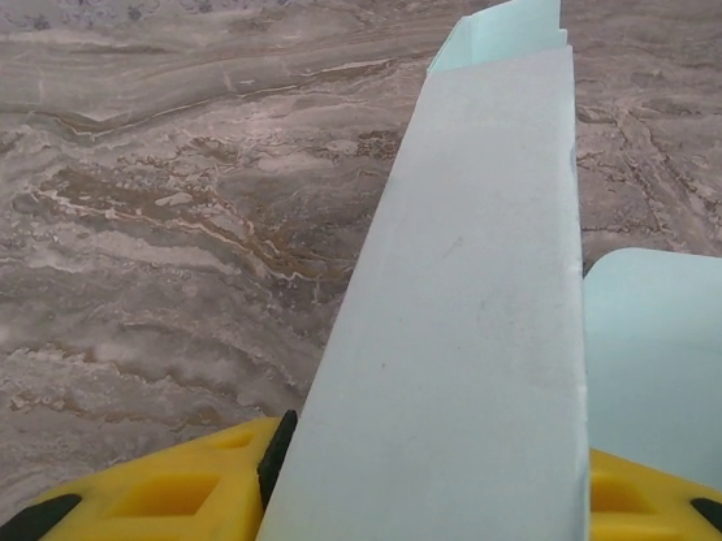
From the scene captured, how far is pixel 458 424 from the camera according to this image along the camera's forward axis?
6.8 centimetres

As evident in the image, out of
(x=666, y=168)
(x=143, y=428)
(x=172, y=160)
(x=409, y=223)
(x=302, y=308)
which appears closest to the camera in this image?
(x=409, y=223)

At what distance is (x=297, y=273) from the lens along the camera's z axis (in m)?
0.221

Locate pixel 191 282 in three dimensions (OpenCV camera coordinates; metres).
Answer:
(-0.070, 0.005, 0.214)

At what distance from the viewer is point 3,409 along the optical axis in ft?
0.573

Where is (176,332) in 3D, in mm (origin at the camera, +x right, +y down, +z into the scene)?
(-71, 24, 198)

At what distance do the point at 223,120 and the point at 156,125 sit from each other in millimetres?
36

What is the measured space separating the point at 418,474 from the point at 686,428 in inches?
5.80

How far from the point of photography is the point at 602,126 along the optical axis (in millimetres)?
314

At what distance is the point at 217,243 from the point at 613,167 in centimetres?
22.1

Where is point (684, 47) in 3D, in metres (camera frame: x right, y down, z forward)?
(0.266, -0.183, 0.402)

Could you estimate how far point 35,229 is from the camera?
0.750ft

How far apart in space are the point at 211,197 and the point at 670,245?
0.227 m

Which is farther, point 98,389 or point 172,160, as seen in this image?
point 172,160

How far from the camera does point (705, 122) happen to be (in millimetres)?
326

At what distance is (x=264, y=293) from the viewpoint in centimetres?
21.3

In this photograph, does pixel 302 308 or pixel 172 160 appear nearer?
pixel 302 308

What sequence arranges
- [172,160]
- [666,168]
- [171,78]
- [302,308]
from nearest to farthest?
[302,308], [172,160], [666,168], [171,78]

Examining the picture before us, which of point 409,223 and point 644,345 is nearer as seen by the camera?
point 409,223

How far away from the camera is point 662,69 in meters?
0.373

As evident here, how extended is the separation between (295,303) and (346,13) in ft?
0.946

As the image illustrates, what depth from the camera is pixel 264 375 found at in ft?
0.617

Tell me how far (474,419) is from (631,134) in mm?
305
